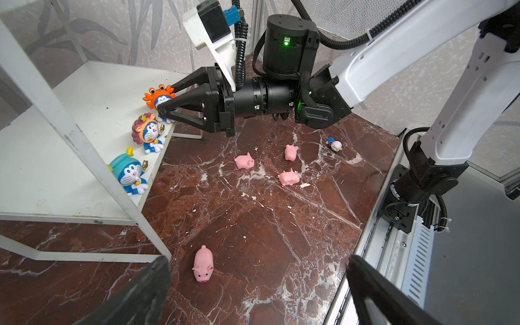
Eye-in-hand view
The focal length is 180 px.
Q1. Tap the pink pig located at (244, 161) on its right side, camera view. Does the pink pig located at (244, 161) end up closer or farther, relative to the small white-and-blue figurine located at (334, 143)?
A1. farther

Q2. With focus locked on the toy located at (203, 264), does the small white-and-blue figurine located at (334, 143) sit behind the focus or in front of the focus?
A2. behind the focus

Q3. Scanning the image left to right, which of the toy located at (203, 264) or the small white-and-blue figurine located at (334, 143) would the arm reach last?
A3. the small white-and-blue figurine

